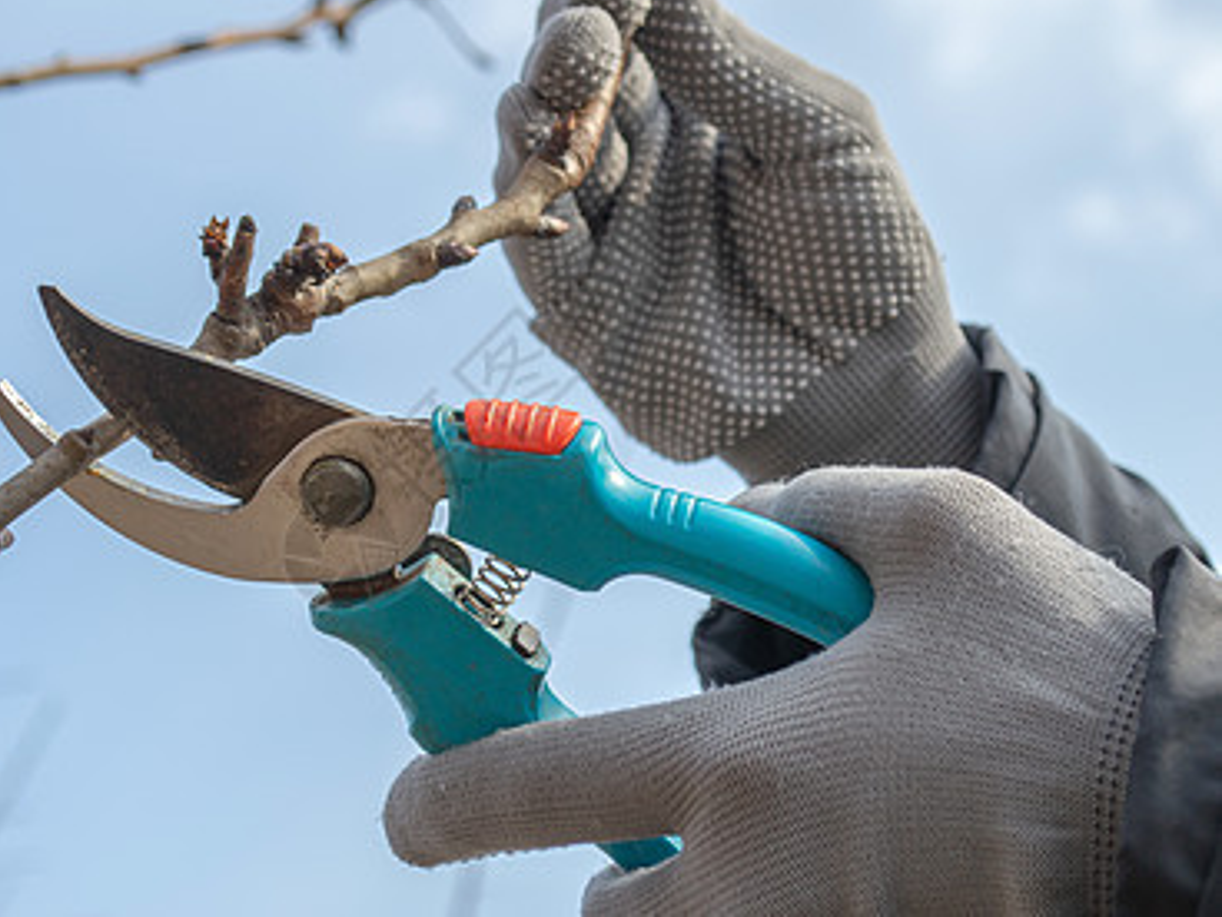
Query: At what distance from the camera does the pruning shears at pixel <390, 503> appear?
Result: It's roughly 546 mm from the lens.
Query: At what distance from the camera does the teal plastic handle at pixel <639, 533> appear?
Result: It's roughly 535 mm from the lens.
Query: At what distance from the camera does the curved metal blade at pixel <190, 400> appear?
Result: It's roughly 523 mm from the lens.
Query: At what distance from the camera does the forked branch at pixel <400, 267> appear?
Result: It's roughly 507 mm from the lens.
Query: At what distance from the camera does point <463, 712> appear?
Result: It's roughly 552 mm from the lens.
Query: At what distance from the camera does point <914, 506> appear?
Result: It's roughly 526 mm from the lens.
